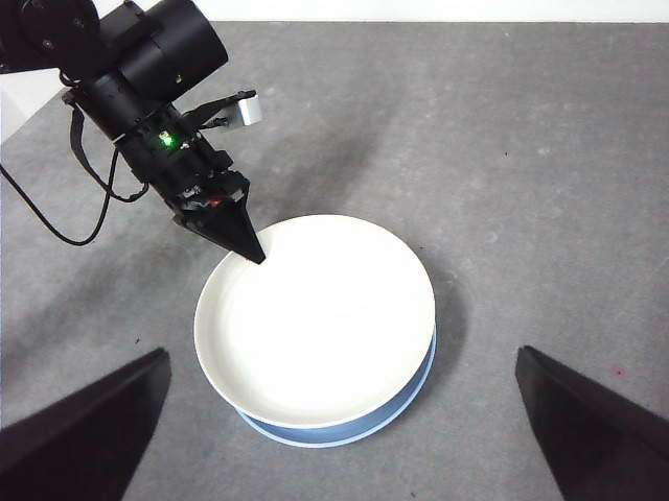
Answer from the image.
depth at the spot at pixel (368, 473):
375 mm.
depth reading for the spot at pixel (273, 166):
616 mm.
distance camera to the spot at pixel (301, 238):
450 mm.
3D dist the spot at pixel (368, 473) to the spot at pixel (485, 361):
135 mm.
